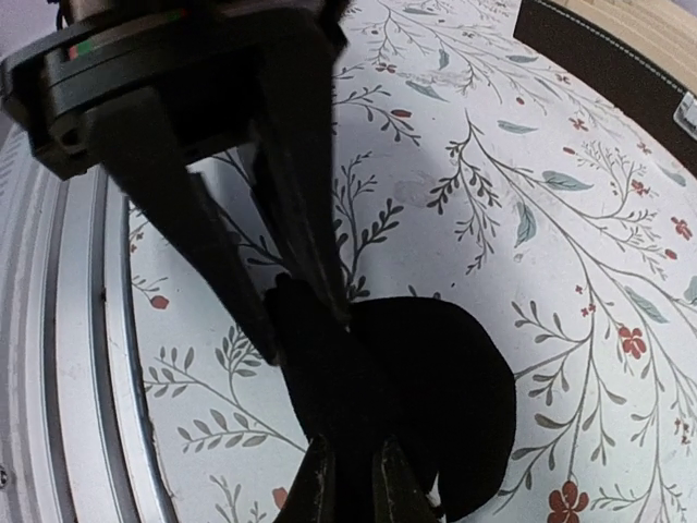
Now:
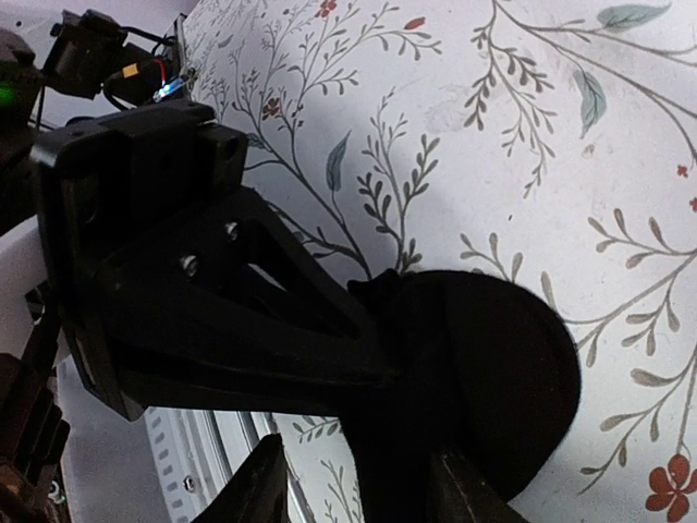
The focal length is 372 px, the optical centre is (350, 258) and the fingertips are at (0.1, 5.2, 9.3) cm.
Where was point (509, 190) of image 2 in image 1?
[455, 264]
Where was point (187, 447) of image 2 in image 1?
[7, 426]
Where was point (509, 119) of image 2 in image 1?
[464, 215]
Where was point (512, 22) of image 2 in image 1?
[481, 150]
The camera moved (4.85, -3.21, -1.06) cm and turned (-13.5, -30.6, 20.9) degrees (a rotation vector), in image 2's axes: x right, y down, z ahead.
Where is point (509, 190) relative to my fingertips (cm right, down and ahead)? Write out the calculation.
In image 1: (455, 264)
Lens distortion: small
Corrected for the turn = (455, 264) rotated by (13.5, 30.6, -20.9) degrees = (720, 55)
Parallax in x = 720 - 509 = 211 px
Pixels from centre = 720 - 350 = 370 px
Depth = (focal length * move right - pixels from centre * move ahead) / parallax = (372 * 4.85 - 370 * (-1.06)) / 211 = (1804.2 - (-392.2)) / 211 = 2196.4 / 211 = 10.4 cm
Right of the camera ~ 4.8 cm
Down from the camera ~ -2.1 cm
Offset = (right, down, depth) - fingertips = (4.8, -2.1, 10.4) - (0.1, 5.2, 9.3) = (4.7, -7.3, 1.1) cm
Between the fingers? no
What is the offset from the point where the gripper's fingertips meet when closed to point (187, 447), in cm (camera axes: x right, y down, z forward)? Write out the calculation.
In image 1: (7, 426)
Lens distortion: too large to triangulate
Depth ~ 17.9 cm
Right of the camera ~ -9.2 cm
Down from the camera ~ 10.7 cm
Offset = (right, down, depth) - fingertips = (-9.2, 10.7, 17.9) - (0.1, 5.2, 9.3) = (-9.3, 5.5, 8.6) cm
Between the fingers? no
